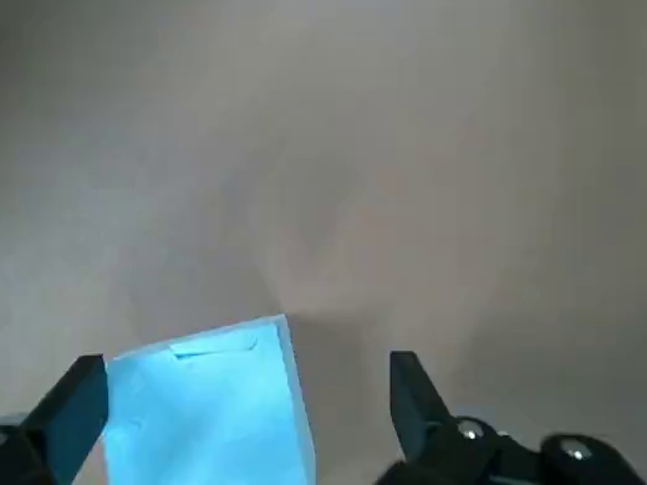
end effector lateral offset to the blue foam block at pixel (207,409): Left 1.3 cm
